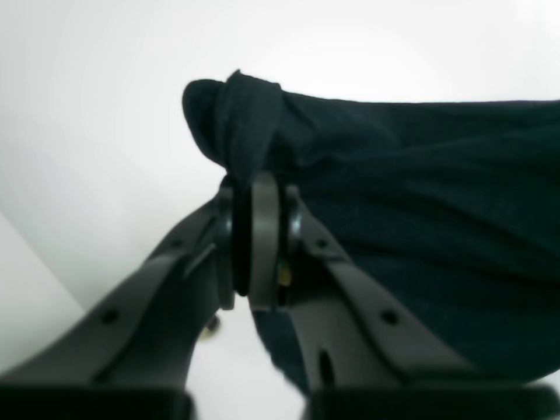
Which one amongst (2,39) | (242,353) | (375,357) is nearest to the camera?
(375,357)

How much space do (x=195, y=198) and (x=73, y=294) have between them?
0.407m

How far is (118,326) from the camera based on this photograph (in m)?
0.056

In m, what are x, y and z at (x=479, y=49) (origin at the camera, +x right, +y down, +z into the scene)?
(0.269, -0.218, 0.452)

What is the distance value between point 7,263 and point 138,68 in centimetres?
45.4

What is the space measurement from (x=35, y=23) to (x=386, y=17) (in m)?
0.477

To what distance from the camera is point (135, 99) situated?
467 mm

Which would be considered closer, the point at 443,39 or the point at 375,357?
the point at 375,357

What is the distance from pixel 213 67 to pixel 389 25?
246 millimetres

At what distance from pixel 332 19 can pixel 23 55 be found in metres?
0.441

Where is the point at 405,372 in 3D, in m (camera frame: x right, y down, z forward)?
(0.020, 0.026, 0.051)

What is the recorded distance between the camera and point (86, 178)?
530 millimetres

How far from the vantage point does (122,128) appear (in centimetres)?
48.7

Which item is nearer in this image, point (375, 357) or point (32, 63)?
point (375, 357)

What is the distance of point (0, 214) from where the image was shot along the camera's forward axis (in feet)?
1.828

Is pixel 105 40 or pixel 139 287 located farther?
pixel 105 40

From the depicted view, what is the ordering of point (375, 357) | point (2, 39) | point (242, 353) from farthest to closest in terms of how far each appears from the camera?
point (242, 353) > point (2, 39) > point (375, 357)

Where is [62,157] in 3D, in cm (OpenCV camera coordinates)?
(-37.2, -9.0, 51.0)

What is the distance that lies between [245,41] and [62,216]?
1.518ft

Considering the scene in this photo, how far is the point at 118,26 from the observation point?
1.378 feet

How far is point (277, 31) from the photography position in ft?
1.428

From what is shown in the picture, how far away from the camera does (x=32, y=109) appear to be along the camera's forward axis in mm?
468

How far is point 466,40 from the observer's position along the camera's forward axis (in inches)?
17.61
